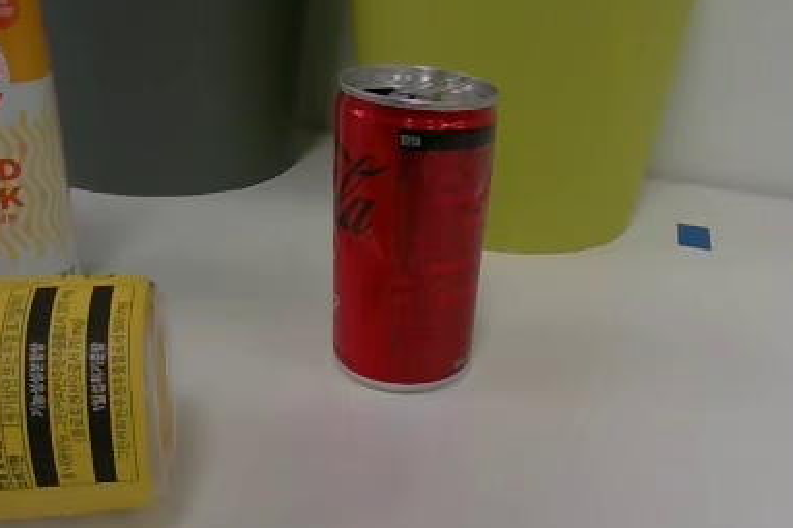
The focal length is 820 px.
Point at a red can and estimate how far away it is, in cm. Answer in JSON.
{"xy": [413, 230], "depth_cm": 26.1}
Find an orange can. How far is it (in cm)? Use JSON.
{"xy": [25, 110], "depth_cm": 27.8}
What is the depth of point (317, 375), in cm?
30.0
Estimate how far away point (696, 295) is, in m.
0.401
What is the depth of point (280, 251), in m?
0.392
